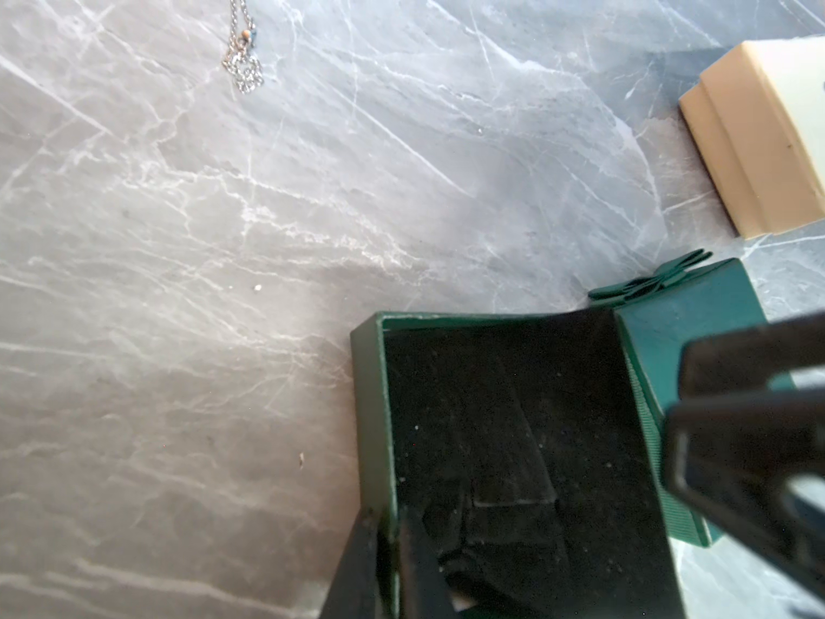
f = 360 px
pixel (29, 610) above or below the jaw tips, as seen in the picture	Below.
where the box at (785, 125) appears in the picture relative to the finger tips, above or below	Above.
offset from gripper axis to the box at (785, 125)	19 centimeters right, 9 centimeters up.
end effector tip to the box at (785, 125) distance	24 centimeters.
